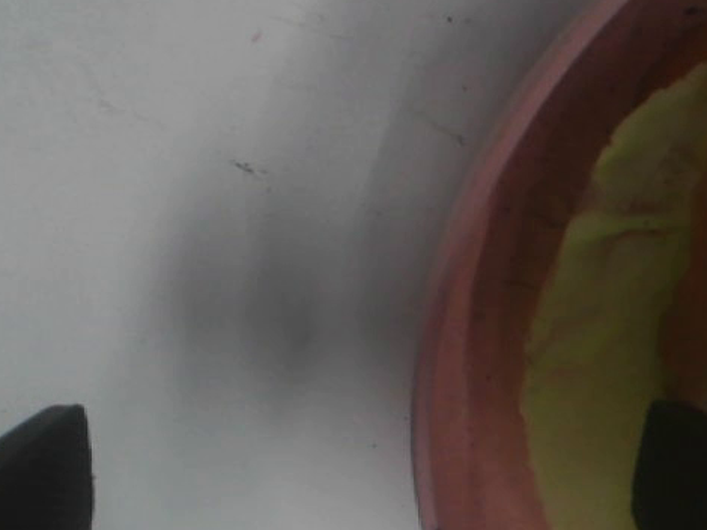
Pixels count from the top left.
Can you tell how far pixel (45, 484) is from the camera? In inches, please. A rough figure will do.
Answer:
approximately 4 in
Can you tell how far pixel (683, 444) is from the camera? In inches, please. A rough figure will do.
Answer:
approximately 4 in
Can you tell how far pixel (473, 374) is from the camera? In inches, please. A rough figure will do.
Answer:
approximately 6 in
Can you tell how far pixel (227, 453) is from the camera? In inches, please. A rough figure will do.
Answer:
approximately 7 in
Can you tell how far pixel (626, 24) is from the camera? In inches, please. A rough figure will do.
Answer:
approximately 5 in
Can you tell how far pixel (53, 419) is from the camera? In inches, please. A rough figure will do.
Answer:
approximately 4 in
